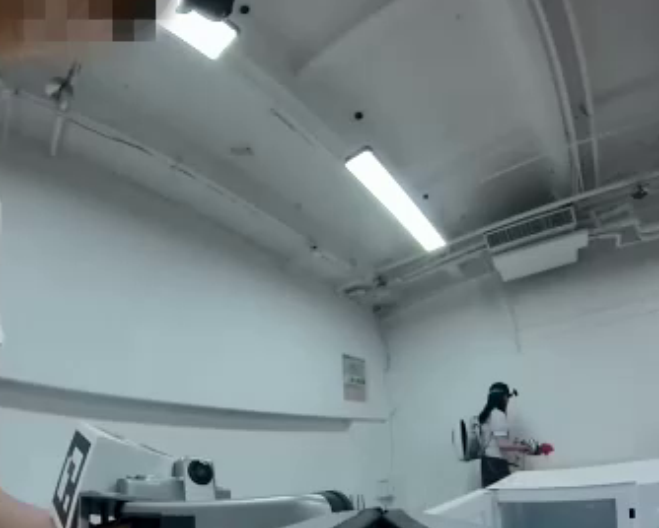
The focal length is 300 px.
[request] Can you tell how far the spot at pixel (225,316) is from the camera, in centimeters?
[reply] 247.5 centimeters
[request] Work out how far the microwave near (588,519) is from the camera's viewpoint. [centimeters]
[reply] 39.3 centimeters
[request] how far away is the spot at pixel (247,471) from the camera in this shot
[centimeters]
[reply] 197.8 centimeters
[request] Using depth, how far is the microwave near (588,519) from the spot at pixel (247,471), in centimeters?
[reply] 232.5 centimeters
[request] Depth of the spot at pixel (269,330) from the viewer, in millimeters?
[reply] 2715 millimeters
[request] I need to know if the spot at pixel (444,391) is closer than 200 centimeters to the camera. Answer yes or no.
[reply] no
